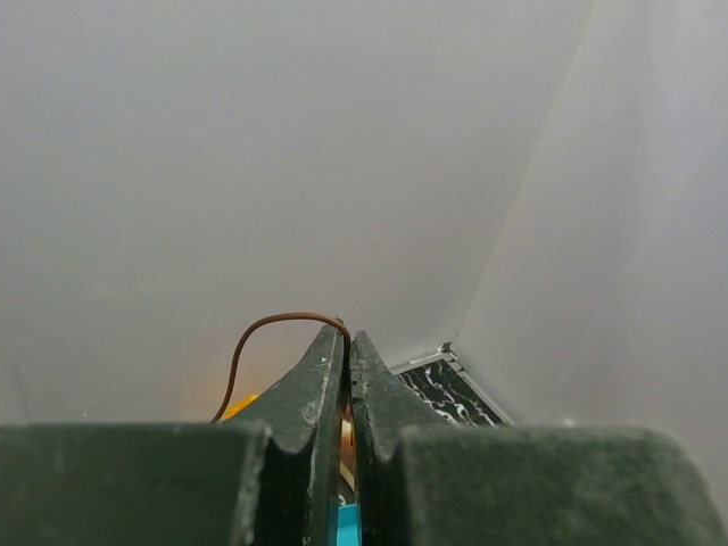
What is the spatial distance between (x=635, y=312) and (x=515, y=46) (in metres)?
0.431

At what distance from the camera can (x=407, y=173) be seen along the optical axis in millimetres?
741

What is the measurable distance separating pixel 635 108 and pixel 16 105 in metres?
0.753

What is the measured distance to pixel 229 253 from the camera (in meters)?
0.648

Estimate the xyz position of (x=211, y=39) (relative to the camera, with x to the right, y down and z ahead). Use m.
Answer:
(-0.156, -0.238, 0.497)

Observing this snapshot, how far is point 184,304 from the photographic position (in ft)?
2.138

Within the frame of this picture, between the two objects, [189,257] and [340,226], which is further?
[340,226]

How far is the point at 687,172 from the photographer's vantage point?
0.656 meters

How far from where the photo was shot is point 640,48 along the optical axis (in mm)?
683

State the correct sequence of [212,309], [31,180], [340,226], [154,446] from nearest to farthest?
[154,446], [31,180], [212,309], [340,226]

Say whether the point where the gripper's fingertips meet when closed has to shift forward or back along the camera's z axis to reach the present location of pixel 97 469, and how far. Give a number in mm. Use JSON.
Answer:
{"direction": "back", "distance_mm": 118}

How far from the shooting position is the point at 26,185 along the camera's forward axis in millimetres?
477

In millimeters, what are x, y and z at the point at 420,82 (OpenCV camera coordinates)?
(75, -256, 663)

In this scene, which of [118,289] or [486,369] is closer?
[118,289]

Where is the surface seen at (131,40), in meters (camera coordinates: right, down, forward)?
(-0.221, -0.221, 0.460)

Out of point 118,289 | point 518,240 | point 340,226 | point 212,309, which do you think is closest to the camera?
point 118,289

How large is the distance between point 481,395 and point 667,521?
0.996 m

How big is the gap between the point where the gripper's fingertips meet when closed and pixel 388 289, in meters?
0.719

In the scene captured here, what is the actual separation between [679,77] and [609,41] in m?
0.122

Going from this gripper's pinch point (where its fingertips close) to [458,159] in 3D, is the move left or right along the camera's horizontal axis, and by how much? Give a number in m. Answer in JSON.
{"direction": "right", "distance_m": 0.156}

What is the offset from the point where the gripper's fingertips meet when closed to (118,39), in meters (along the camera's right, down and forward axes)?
(-0.225, -0.239, 0.305)

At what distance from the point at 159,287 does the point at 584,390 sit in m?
0.693

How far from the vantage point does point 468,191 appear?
32.98 inches

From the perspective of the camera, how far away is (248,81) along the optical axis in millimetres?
540

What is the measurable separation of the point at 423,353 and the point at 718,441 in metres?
0.520

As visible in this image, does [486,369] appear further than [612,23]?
Yes

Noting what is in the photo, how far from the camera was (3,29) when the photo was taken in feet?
1.334
